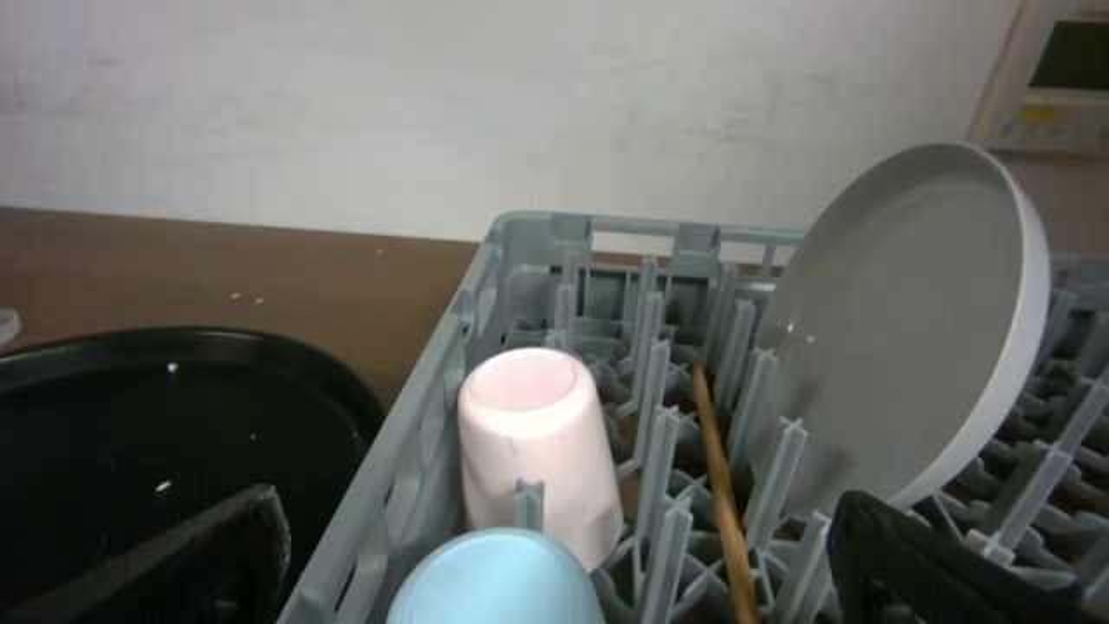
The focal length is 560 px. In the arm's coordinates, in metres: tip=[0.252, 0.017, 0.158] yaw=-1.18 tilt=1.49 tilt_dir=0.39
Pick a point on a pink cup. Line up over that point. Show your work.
Pink cup: pixel (539, 435)
Going straight down, the gripper lands: below the image
Offset right in the image ~ -0.001 m
Offset up in the image ~ 0.099 m
Image right, in the arm's axes = (cos(yaw), sin(yaw)) = (cos(-1.18), sin(-1.18)) = (0.381, -0.925)
Image up, in the arm's axes = (-sin(yaw), cos(yaw)) = (0.925, 0.381)
Move = offset right * image right + offset up * image up = -0.001 * (0.381, -0.925) + 0.099 * (0.925, 0.381) = (0.091, 0.039) m
New position = tip + move = (0.252, 0.017) + (0.091, 0.039) = (0.343, 0.056) m
Distance to move = sqrt(0.091**2 + 0.039**2) = 0.099 m
Already lined up (within 0.02 m)? 0.099 >= 0.02, so no
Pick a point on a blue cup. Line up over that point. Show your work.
Blue cup: pixel (494, 586)
Going straight down, the gripper lands: below the image
Offset right in the image ~ -0.012 m
Offset up in the image ~ 0.031 m
Image right, in the arm's axes = (cos(yaw), sin(yaw)) = (cos(-1.18), sin(-1.18)) = (0.381, -0.925)
Image up, in the arm's axes = (-sin(yaw), cos(yaw)) = (0.925, 0.381)
Move = offset right * image right + offset up * image up = -0.012 * (0.381, -0.925) + 0.031 * (0.925, 0.381) = (0.024, 0.023) m
New position = tip + move = (0.252, 0.017) + (0.024, 0.023) = (0.276, 0.040) m
Distance to move = sqrt(0.024**2 + 0.023**2) = 0.033 m
Already lined up (within 0.02 m)? 0.033 >= 0.02, so no
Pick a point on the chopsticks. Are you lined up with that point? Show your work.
Chopsticks: pixel (719, 477)
Going straight down, the gripper lands: below the image
Offset right in the image ~ 0.095 m
Offset up in the image ~ 0.152 m
Image right, in the arm's axes = (cos(yaw), sin(yaw)) = (cos(-1.18), sin(-1.18)) = (0.381, -0.925)
Image up, in the arm's axes = (-sin(yaw), cos(yaw)) = (0.925, 0.381)
Move = offset right * image right + offset up * image up = 0.095 * (0.381, -0.925) + 0.152 * (0.925, 0.381) = (0.177, -0.030) m
New position = tip + move = (0.252, 0.017) + (0.177, -0.030) = (0.429, -0.013) m
Distance to move = sqrt(0.177**2 + (-0.030)**2) = 0.180 m
Lined up (within 0.02 m)? 0.180 >= 0.02, so no
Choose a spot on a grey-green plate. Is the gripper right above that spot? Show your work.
Grey-green plate: pixel (910, 330)
Going straight down, the gripper lands: below the image
Offset right in the image ~ 0.165 m
Offset up in the image ~ 0.152 m
Image right, in the arm's axes = (cos(yaw), sin(yaw)) = (cos(-1.18), sin(-1.18)) = (0.381, -0.925)
Image up, in the arm's axes = (-sin(yaw), cos(yaw)) = (0.925, 0.381)
Move = offset right * image right + offset up * image up = 0.165 * (0.381, -0.925) + 0.152 * (0.925, 0.381) = (0.203, -0.095) m
New position = tip + move = (0.252, 0.017) + (0.203, -0.095) = (0.455, -0.078) m
Distance to move = sqrt(0.203**2 + (-0.095)**2) = 0.224 m
Lined up (within 0.02 m)? 0.224 >= 0.02, so no
